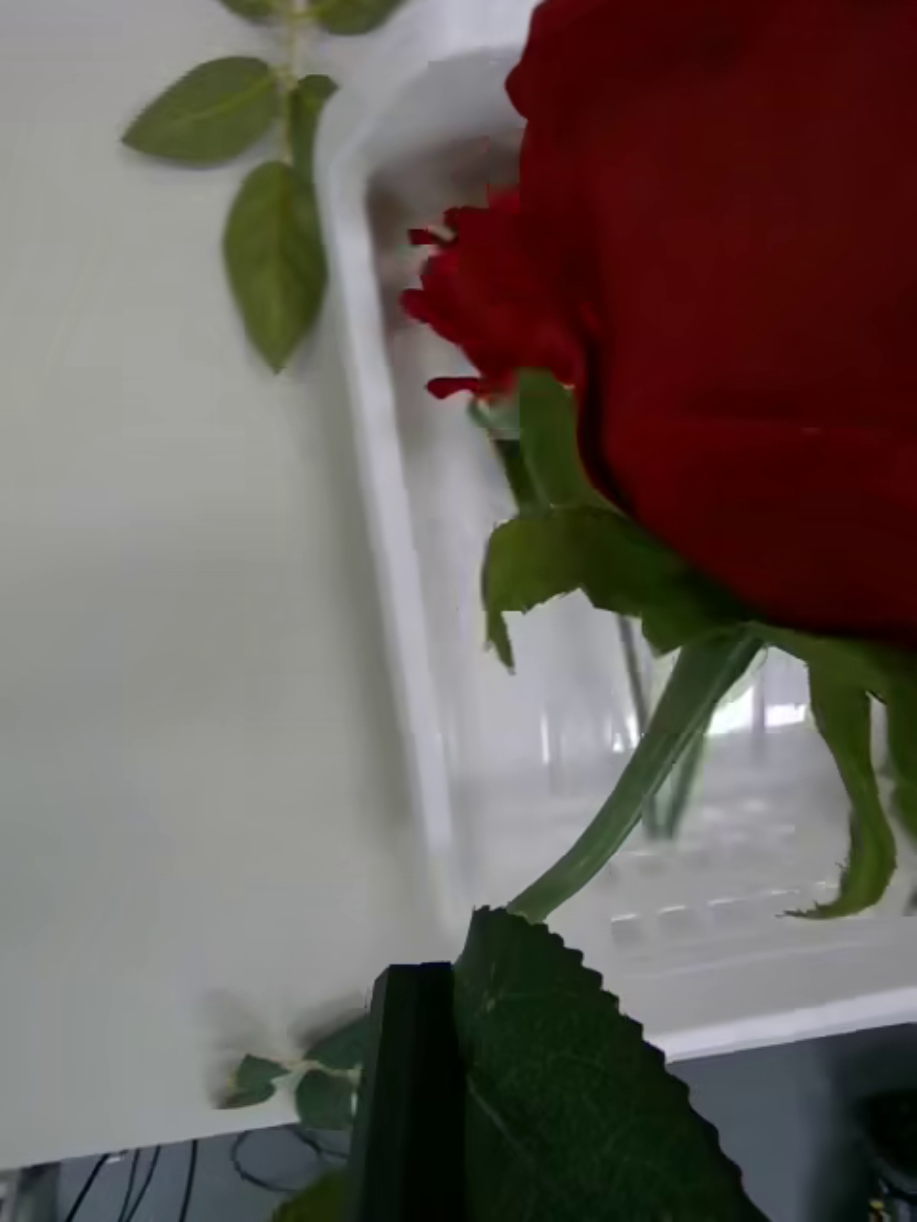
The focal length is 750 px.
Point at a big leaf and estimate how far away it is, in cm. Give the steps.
Location: (214, 111)
Endpoints: (160, 156), (270, 67)
Span in pixels = √((270 − 160)² + (156 − 67)²) = 141 px
Physical span ≈ 5.2 cm
Distance = focal length × physical span ÷ span in pixels = 750 × 5.2 ÷ 141 = 27.7 cm
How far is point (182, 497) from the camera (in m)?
0.325
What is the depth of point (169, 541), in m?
0.330
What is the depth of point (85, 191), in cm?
28.3
